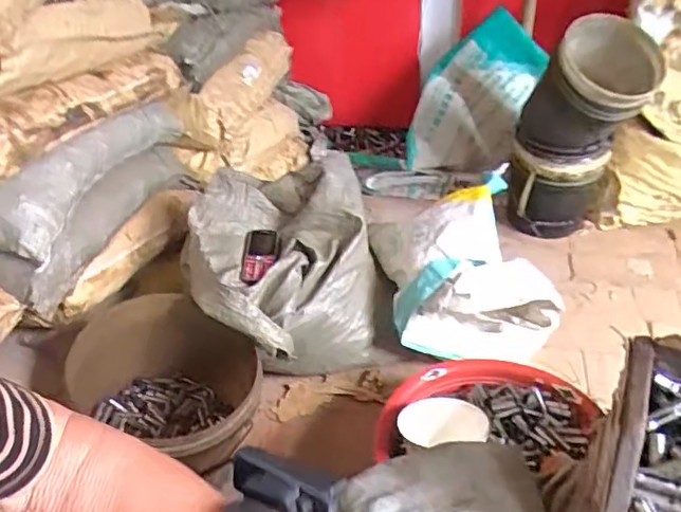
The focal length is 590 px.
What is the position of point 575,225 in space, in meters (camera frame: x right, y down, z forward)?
(0.595, -0.076, 1.496)

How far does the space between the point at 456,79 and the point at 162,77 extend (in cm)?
84.2

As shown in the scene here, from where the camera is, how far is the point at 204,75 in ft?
3.814

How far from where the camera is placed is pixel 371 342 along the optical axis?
1092 millimetres

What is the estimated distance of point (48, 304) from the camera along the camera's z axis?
85.9 cm

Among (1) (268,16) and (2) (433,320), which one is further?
(1) (268,16)

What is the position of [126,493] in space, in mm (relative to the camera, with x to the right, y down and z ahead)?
(-127, 141, 352)

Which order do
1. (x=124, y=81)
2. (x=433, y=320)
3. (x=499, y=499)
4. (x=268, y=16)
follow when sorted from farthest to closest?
(x=268, y=16) → (x=433, y=320) → (x=124, y=81) → (x=499, y=499)

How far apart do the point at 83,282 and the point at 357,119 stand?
1174 mm

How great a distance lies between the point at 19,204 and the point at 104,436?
0.568 m

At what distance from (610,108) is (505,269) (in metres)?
0.464

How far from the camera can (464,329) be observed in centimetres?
117.9

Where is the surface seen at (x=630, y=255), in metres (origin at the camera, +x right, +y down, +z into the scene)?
(0.694, -0.001, 1.415)

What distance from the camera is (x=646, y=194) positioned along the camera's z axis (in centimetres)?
149.2

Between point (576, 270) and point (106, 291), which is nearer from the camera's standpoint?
point (106, 291)

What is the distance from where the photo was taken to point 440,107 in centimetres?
159.0

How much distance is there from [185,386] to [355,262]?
1.167ft

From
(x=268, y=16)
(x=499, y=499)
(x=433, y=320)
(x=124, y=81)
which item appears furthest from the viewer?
(x=268, y=16)

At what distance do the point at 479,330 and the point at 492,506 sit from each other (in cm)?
74.0

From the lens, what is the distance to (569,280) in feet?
4.518

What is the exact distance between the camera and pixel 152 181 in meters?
1.114

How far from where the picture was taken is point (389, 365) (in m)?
1.149
